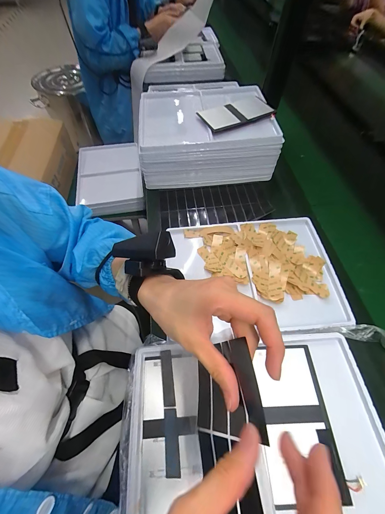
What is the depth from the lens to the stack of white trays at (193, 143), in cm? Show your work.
Edges: (138, 137), (283, 137)
Actual size across the line of sight ≈ 39.7 cm
Size in pixels = 283 − 138 = 145 px
Focal length ≈ 230 px
Depth = focal length × actual size ÷ size in pixels = 230 × 39.7 ÷ 145 = 63.0 cm
